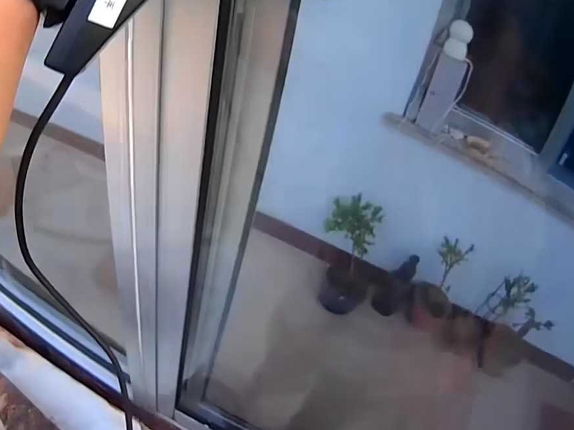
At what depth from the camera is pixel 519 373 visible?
1719mm

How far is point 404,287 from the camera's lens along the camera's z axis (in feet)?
5.563

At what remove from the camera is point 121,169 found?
0.312 m

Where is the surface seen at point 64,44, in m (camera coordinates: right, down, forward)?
(-0.089, -0.073, 0.138)

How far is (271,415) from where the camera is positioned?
126.0 centimetres

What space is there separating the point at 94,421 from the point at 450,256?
4.769 ft

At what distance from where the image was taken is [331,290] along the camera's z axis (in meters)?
1.732

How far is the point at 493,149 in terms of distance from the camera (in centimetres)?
145.0

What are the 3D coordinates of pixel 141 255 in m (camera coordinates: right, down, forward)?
(-0.143, 0.041, 0.380)

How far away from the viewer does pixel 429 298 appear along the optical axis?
168.1 centimetres

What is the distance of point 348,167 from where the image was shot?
1932 millimetres

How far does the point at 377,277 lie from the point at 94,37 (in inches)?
68.33

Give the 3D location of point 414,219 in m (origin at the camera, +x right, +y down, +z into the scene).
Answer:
(0.550, 0.018, 1.661)

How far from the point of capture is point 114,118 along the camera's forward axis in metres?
0.279
